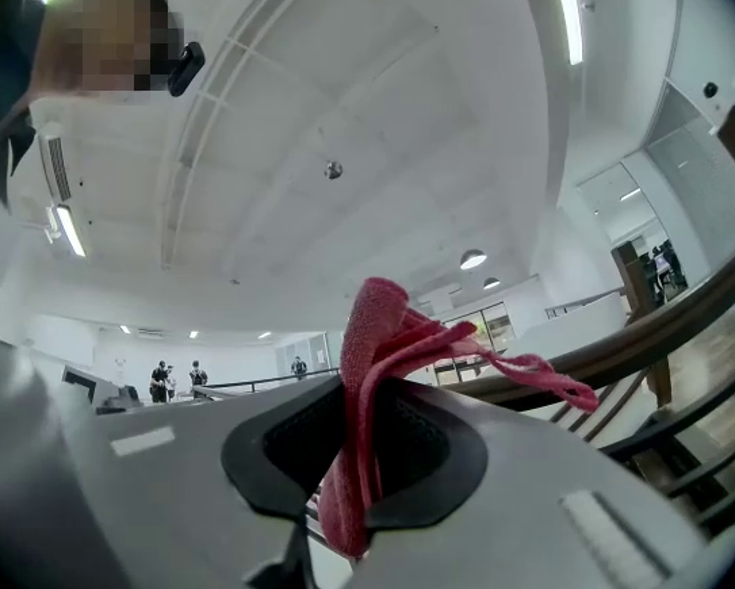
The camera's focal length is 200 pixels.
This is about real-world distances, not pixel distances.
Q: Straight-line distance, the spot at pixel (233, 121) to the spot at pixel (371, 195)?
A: 2.11 meters
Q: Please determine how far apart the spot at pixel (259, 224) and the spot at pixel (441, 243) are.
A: 3.86 meters
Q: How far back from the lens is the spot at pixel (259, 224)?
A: 2.93 meters
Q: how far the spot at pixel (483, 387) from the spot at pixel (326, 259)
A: 4.28 meters
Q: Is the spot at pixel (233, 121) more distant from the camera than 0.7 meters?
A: Yes
